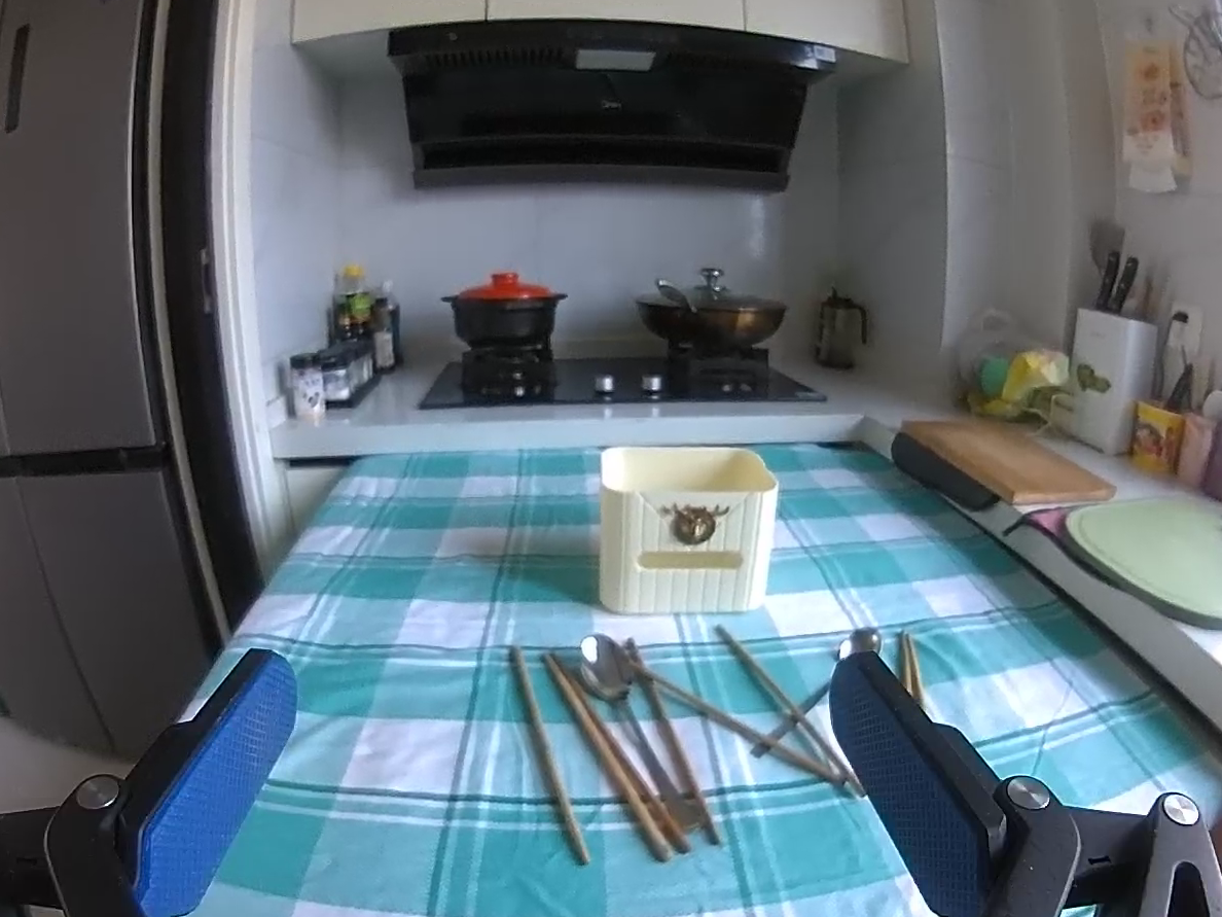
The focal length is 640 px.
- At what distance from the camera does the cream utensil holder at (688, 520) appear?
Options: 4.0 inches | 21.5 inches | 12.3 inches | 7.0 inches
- 21.5 inches
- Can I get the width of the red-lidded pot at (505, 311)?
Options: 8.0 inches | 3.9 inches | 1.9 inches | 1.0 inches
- 8.0 inches
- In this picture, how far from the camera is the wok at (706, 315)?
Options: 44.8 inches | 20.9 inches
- 44.8 inches
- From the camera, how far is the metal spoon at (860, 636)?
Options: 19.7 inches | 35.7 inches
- 19.7 inches
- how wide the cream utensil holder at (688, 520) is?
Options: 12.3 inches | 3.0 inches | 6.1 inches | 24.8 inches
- 6.1 inches
